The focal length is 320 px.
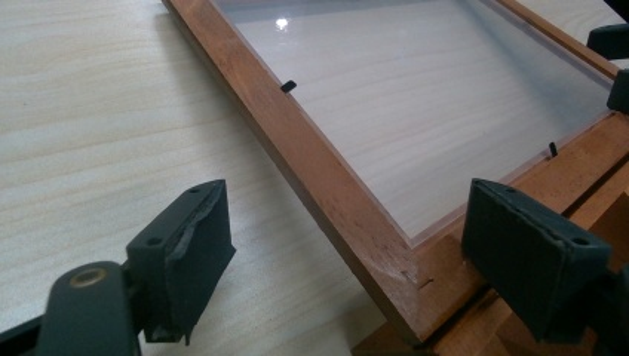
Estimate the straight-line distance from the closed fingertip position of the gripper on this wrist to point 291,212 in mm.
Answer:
36

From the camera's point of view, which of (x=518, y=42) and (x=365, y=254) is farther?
(x=518, y=42)

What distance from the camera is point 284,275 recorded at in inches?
5.09

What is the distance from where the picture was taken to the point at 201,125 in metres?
0.148

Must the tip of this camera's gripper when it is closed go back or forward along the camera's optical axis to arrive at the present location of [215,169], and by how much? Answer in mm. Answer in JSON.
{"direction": "forward", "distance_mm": 27}

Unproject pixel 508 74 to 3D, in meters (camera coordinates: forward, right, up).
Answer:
(0.254, 0.154, 0.082)

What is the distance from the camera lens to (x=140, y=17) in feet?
0.538

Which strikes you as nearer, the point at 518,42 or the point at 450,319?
the point at 450,319

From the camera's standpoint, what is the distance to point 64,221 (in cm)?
11.3

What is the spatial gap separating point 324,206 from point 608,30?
0.274 m

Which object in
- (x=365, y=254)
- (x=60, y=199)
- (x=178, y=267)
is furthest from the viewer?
(x=60, y=199)

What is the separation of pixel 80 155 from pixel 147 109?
0.033 meters

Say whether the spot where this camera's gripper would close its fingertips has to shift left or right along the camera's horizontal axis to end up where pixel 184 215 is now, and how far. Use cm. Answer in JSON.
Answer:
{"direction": "left", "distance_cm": 3.9}

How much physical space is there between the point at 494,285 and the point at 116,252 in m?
0.121

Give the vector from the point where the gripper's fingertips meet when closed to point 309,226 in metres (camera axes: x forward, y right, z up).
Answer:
(0.029, -0.012, -0.014)

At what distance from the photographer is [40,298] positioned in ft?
0.333

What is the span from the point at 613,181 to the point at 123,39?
0.229m

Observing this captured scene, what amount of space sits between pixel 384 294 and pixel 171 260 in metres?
0.051

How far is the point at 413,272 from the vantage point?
86 millimetres

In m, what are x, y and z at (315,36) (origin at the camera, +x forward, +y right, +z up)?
(0.201, 0.000, 0.089)

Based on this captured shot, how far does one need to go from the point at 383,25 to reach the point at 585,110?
7.28 inches

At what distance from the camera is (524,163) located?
0.207 meters

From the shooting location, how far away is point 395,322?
0.268ft

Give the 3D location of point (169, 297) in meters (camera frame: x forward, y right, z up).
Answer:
(0.063, -0.028, -0.023)

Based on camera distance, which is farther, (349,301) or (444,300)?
(349,301)

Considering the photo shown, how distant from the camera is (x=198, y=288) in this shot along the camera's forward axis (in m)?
0.075

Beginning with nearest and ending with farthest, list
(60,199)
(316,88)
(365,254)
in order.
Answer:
(365,254) < (60,199) < (316,88)
